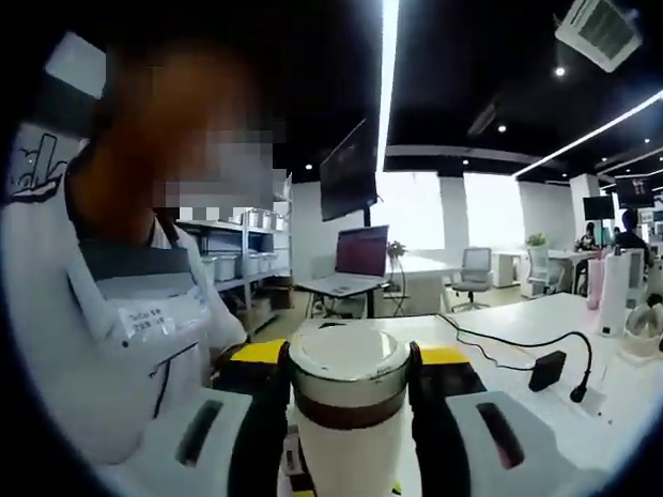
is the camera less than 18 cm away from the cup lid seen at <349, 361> Yes.
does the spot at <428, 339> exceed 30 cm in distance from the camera Yes.
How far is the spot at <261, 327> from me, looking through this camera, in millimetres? About 2345 mm.
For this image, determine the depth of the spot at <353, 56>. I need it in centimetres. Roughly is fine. About 171 cm.
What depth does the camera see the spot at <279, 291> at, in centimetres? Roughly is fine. About 291 cm.
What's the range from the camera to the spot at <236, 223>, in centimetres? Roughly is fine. About 206 cm.
